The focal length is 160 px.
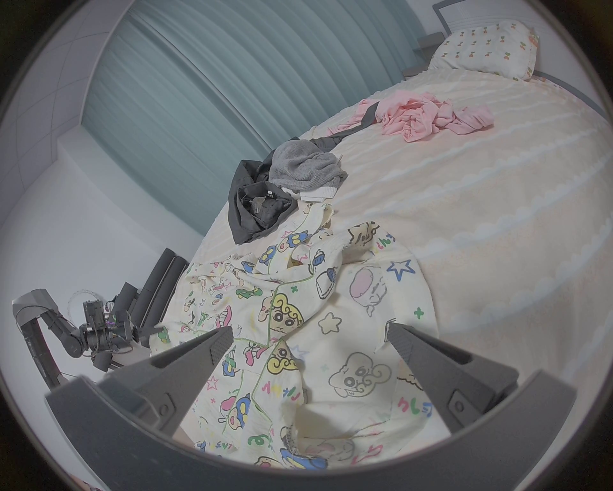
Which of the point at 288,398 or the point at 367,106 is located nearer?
the point at 288,398

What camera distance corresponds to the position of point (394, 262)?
5.99 inches

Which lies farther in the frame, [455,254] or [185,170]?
[185,170]

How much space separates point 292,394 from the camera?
12.6 centimetres

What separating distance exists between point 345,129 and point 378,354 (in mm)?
659

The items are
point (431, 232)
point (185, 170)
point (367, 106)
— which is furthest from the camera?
point (185, 170)

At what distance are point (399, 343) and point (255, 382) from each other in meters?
0.166

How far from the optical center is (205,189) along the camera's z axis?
1.670 metres

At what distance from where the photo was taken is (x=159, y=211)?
173.4cm

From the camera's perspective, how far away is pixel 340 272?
0.169m

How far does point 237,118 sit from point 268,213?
136.3cm

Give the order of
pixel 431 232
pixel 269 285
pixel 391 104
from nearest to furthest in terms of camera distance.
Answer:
pixel 431 232 → pixel 269 285 → pixel 391 104

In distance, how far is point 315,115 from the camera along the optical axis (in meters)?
1.125

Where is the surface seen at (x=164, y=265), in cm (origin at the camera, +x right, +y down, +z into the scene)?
(-177.1, 24.1, 167.4)

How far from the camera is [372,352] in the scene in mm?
119

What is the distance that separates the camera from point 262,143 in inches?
51.39

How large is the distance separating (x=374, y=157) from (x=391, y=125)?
0.392 feet

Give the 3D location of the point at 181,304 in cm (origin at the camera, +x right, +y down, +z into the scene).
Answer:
(-45.7, 21.5, 49.8)

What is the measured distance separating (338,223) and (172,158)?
2.073 metres

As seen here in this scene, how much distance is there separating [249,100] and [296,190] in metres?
1.310

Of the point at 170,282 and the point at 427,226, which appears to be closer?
the point at 427,226

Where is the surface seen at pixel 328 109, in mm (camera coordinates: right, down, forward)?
(174, -1082, 1077)

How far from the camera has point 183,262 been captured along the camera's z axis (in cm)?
188.4
